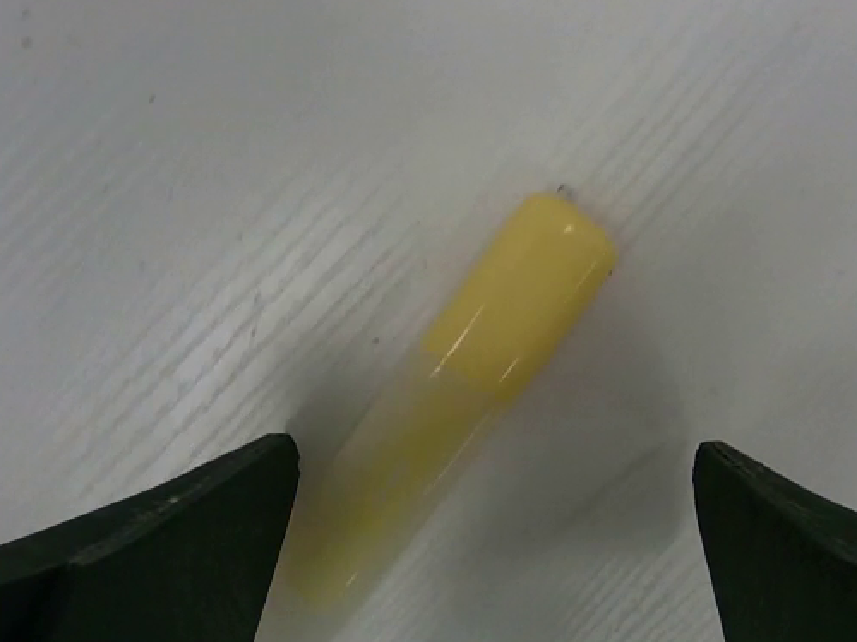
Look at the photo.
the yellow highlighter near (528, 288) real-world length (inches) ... 4.1
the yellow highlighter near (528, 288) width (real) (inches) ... 0.9
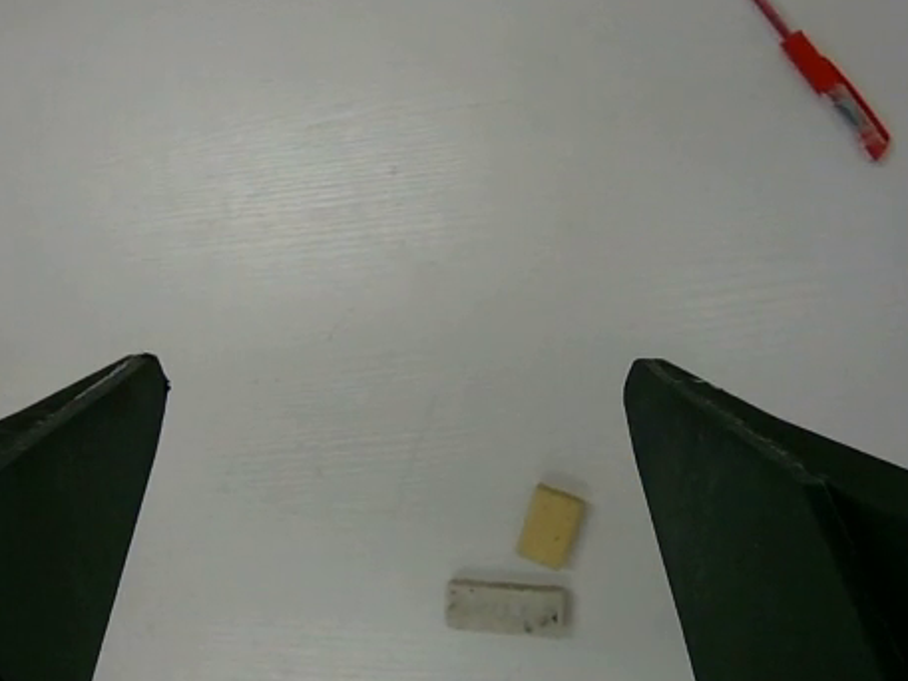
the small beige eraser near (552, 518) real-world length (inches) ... 1.3
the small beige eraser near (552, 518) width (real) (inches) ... 0.9
